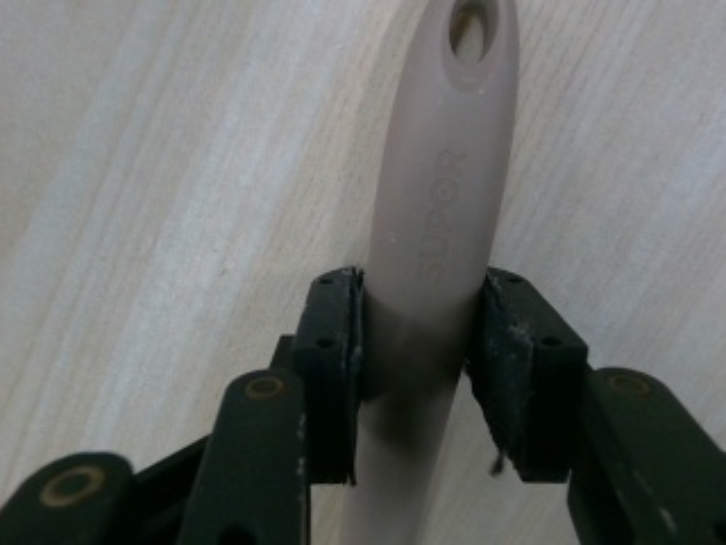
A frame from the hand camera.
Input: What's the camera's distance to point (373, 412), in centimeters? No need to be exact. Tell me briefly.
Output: Point (373, 412) sits about 10 cm away.
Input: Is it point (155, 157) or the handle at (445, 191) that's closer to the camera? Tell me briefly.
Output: The handle at (445, 191) is closest.
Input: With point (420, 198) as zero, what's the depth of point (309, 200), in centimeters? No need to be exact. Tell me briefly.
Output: Close to 3 cm.
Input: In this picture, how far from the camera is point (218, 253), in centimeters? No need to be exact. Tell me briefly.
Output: 11 cm, roughly.
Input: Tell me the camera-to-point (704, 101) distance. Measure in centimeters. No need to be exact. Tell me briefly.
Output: Around 10 cm.
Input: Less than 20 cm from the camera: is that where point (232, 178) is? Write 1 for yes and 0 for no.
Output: 1
